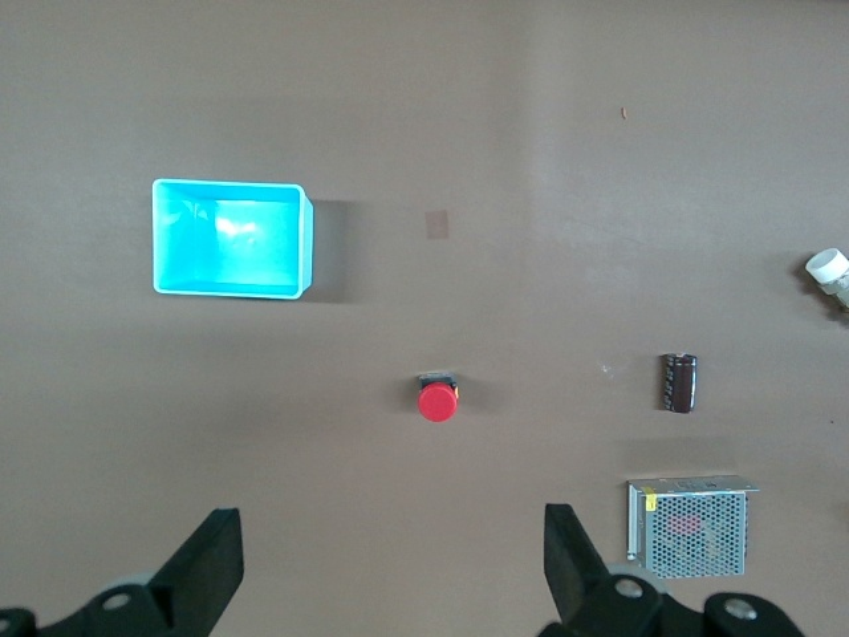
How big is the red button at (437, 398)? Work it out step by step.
True size ≈ 3.8 cm
Edge pixels: (437, 382), (437, 421)
Size in pixels = 421 - 382 = 39 px
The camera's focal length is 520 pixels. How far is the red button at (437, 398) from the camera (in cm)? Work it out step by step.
Distance from the camera = focal length × true size / size in pixels = 520 × 3.8 / 39 = 50.7 cm
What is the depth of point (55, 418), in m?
0.587
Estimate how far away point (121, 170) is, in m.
0.551
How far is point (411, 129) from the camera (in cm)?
54.4
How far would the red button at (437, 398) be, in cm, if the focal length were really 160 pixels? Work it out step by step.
Distance from the camera = focal length × true size / size in pixels = 160 × 3.8 / 39 = 15.6 cm
